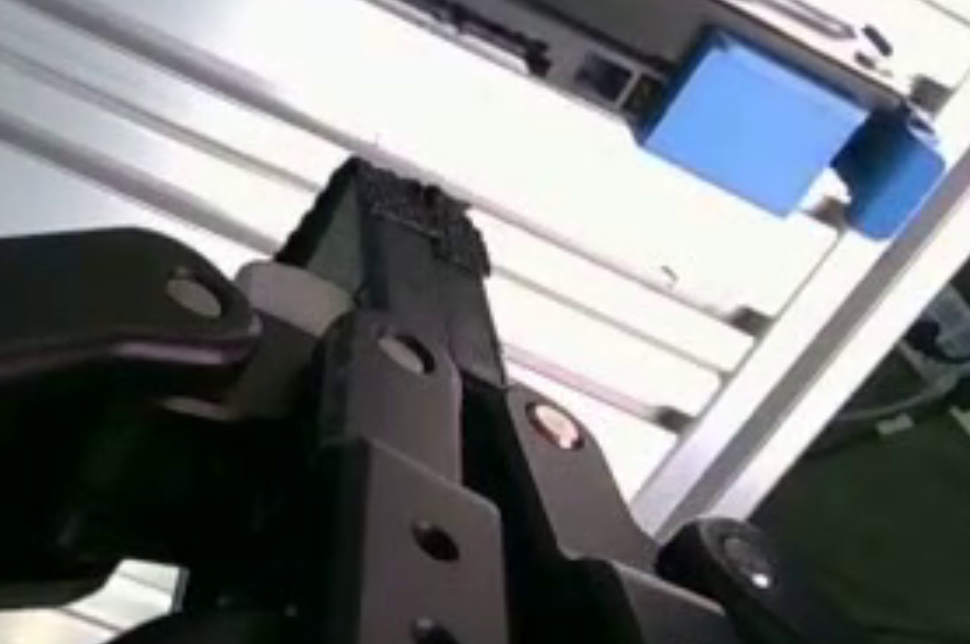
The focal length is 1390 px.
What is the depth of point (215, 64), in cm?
36.8
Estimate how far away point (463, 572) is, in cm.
9.5
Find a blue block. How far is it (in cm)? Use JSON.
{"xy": [744, 124], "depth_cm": 20.1}
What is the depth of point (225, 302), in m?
0.117
